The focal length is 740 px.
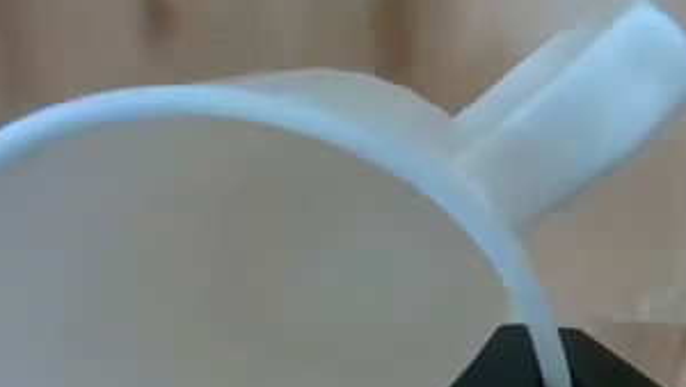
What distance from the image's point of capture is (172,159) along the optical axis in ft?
0.401

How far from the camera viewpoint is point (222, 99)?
9.0 centimetres

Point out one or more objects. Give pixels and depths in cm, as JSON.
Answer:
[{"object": "handle", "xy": [581, 99], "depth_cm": 8.9}]

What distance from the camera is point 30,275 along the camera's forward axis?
4.67 inches

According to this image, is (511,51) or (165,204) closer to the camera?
(165,204)

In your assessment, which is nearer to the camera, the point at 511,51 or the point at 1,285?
the point at 1,285

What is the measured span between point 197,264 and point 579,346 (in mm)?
68

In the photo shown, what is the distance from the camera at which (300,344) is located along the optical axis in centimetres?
13.6

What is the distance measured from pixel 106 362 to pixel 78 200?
2.8 cm

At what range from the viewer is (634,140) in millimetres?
89

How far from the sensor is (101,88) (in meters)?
0.225

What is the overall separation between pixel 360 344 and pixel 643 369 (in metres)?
0.124

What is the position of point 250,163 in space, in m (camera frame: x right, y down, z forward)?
(-0.014, -0.005, 0.126)

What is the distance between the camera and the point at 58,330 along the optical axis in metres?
0.123

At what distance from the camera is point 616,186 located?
20.8 centimetres

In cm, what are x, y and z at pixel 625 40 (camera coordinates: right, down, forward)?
(3.4, -1.9, 8.7)

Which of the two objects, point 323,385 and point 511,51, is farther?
point 511,51
